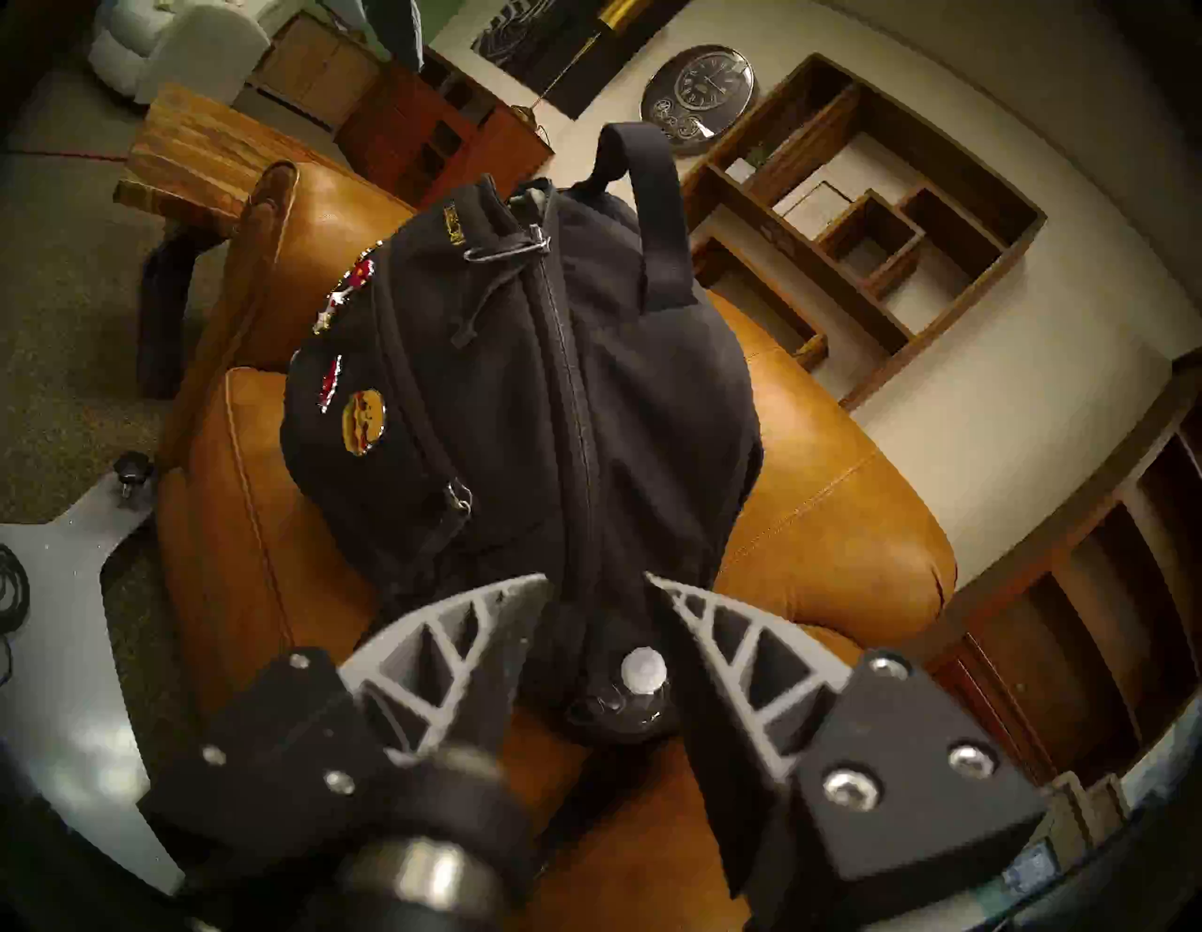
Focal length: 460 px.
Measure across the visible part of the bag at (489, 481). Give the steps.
Real size ≈ 19.5 cm
Endpoints: (334, 537), (750, 388)
Size in pixels = √((750 − 334)² + (537 − 388)²) = 442 px
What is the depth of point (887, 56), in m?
1.60
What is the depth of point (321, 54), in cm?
249.6
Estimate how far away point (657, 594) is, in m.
0.11
